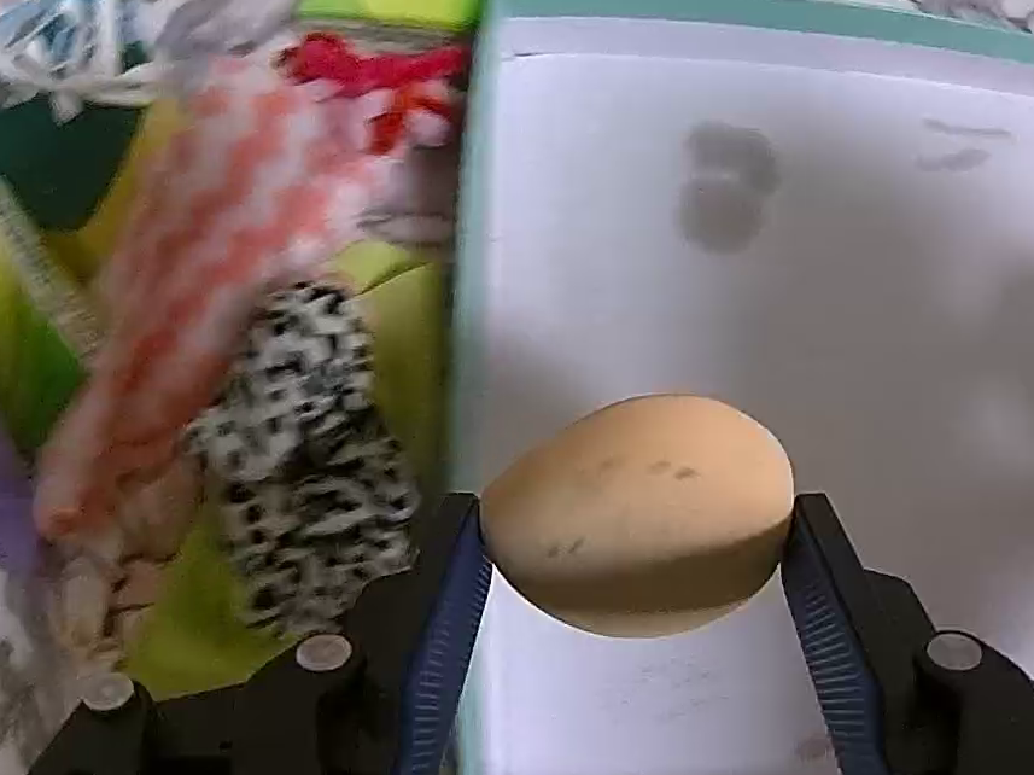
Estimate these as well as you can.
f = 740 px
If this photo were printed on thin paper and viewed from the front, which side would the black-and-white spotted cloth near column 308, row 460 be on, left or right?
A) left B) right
A

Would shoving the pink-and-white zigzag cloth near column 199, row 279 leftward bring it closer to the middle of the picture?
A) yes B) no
B

